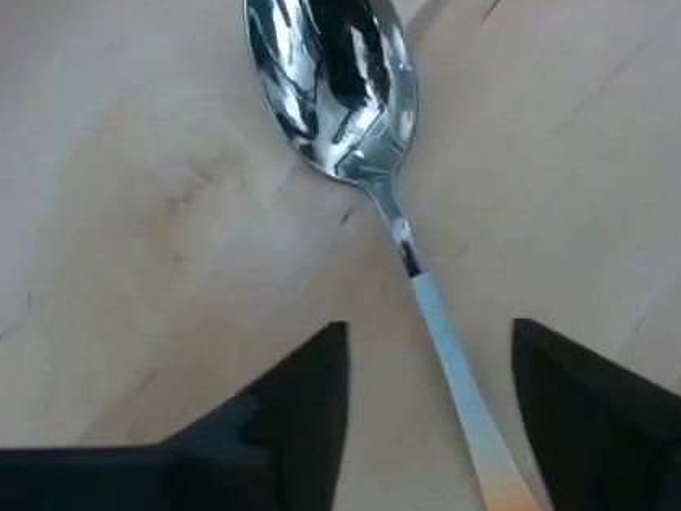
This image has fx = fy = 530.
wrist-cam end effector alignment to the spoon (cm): left by 2.3 / up by 6.4
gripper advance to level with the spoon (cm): 2.4
